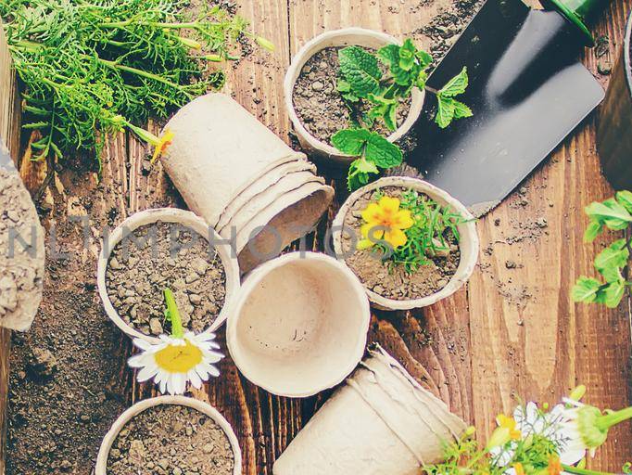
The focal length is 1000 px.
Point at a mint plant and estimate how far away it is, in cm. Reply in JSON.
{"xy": [386, 103], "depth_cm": 42.4}
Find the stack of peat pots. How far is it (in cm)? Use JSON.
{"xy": [243, 178], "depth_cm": 42.1}
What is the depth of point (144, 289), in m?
0.430
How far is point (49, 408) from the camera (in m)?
0.448
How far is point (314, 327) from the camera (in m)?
0.449
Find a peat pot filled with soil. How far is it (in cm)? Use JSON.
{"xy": [406, 242], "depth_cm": 42.6}
